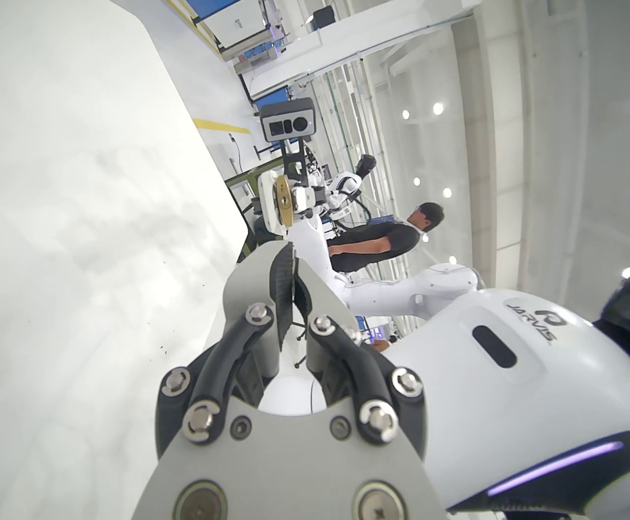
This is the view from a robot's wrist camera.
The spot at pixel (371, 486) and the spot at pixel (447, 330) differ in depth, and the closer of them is the spot at pixel (371, 486).
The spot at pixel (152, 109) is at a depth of 450 millimeters.
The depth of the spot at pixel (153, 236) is 349 millimeters.
